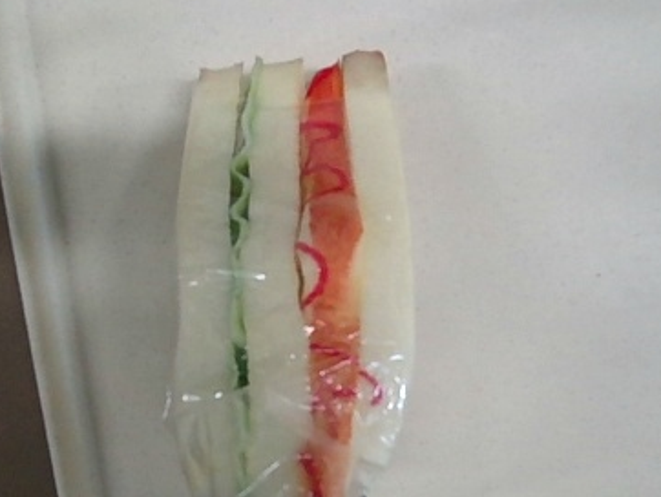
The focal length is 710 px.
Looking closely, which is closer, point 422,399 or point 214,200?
point 214,200

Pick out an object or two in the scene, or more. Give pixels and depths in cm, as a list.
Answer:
- sandwich [293, 284]: 12.3 cm
- tray floor [630, 190]: 21.9 cm

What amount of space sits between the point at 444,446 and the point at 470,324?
0.044m

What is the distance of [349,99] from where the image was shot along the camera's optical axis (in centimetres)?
14.2

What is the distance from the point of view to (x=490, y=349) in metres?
0.229

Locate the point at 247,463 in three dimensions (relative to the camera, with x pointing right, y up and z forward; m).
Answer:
(-0.014, -0.036, 0.117)

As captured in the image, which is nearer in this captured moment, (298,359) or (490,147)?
(298,359)

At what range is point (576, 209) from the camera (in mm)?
219

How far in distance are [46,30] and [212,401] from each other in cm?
12.7

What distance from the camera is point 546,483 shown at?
0.798 ft

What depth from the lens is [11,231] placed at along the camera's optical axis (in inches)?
8.17

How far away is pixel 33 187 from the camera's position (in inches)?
8.06

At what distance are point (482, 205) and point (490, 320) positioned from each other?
0.124ft

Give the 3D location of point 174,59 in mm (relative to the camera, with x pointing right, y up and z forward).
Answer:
(-43, 52, 199)

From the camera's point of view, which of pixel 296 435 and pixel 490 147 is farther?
pixel 490 147

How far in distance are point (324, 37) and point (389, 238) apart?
0.094 meters

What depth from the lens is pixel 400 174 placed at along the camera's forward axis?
134mm

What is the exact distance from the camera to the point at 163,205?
209 millimetres
